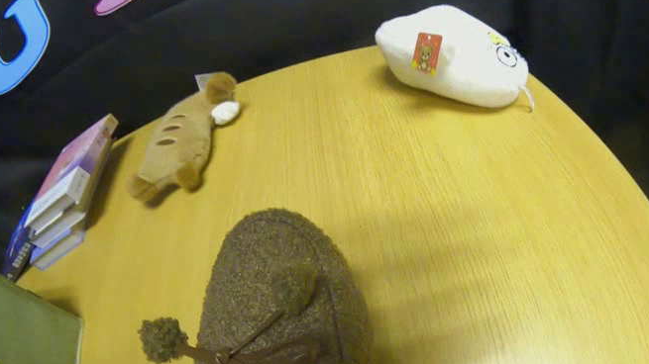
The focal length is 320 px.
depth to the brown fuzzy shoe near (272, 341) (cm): 10.7
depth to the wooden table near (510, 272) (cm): 21.8
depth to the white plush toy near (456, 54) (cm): 30.4
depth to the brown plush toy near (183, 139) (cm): 41.4
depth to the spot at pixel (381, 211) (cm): 29.8
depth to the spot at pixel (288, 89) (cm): 53.0
